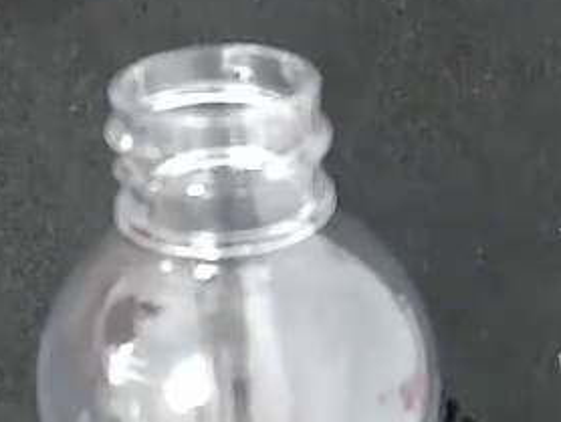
What's the depth of the spot at 69,140 in this frame?
~16.0 centimetres.

Report the depth value at the spot at 128,51.
~16.2 centimetres.

The spot at 1,338 — depth?
~15.7 centimetres.

Taking depth into account, what's the distance between the spot at 1,338 and the spot at 208,13?
~6.7 centimetres.

